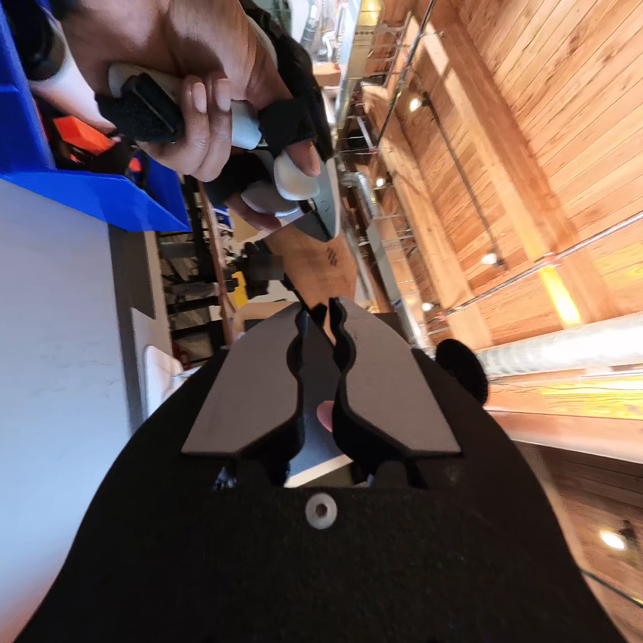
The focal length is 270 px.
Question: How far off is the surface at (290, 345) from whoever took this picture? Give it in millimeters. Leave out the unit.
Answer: 96

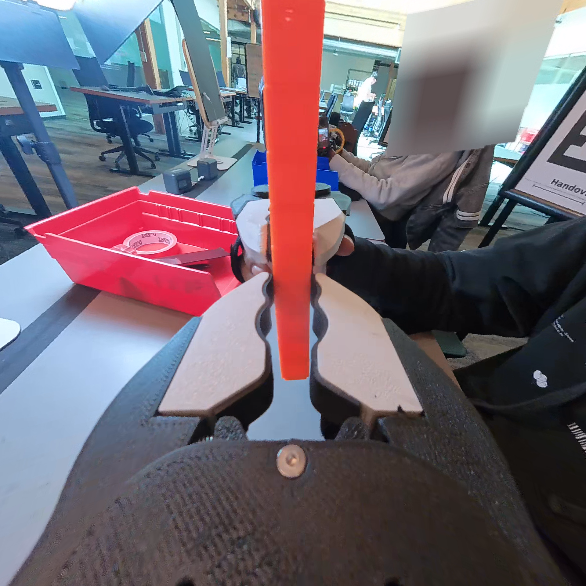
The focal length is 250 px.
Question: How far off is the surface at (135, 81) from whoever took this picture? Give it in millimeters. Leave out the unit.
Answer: 3869

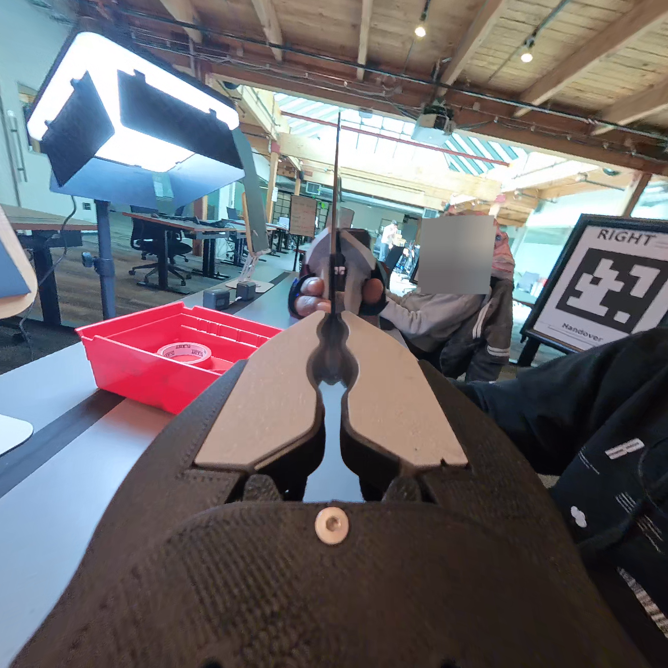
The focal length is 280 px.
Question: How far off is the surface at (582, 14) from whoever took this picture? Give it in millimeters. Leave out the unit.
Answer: 2734

